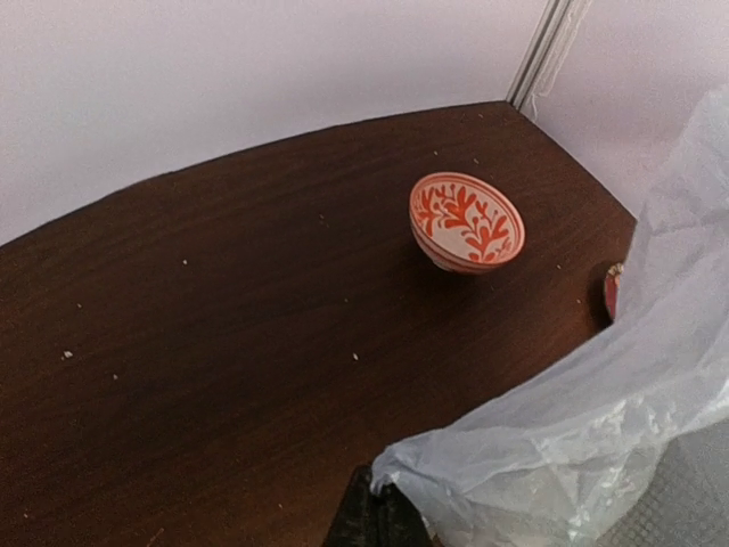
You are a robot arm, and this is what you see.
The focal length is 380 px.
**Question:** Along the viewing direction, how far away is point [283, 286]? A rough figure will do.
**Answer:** Roughly 33 cm from the viewpoint.

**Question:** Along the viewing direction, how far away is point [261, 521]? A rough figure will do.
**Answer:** Roughly 22 cm from the viewpoint.

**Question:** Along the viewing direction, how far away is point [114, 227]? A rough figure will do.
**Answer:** Roughly 33 cm from the viewpoint.

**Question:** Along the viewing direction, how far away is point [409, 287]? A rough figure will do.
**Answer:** Roughly 36 cm from the viewpoint.

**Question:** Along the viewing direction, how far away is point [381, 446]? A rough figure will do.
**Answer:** Roughly 27 cm from the viewpoint.

